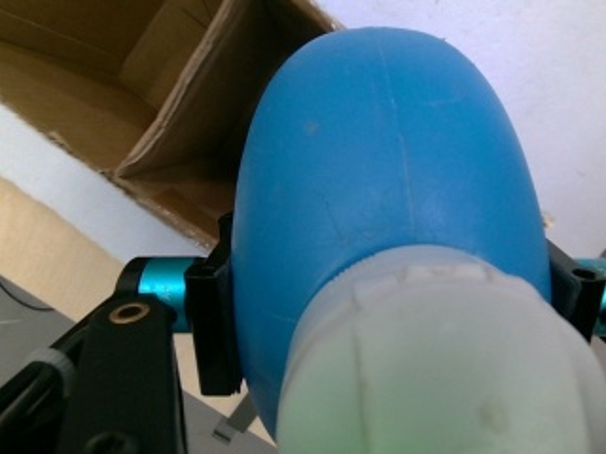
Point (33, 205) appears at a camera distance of 357mm.
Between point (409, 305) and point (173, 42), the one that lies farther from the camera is point (173, 42).
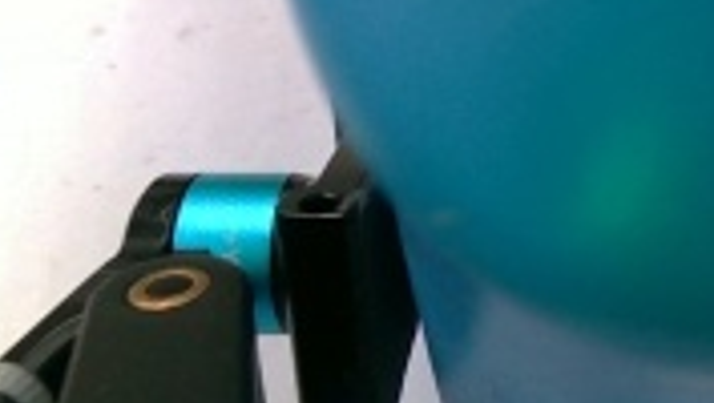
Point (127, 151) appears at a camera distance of 225mm.
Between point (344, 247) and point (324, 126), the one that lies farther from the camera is point (324, 126).
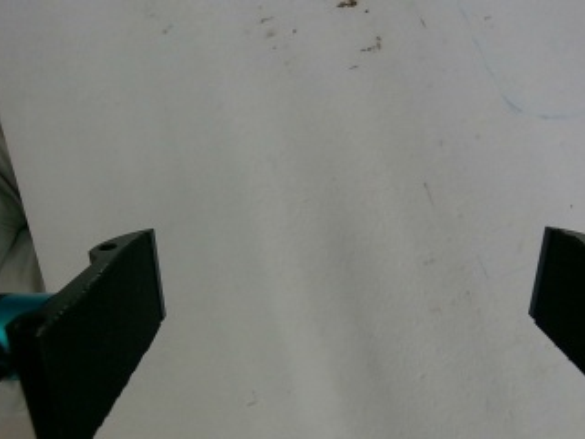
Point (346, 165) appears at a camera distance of 238mm.
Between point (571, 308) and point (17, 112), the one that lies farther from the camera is point (17, 112).
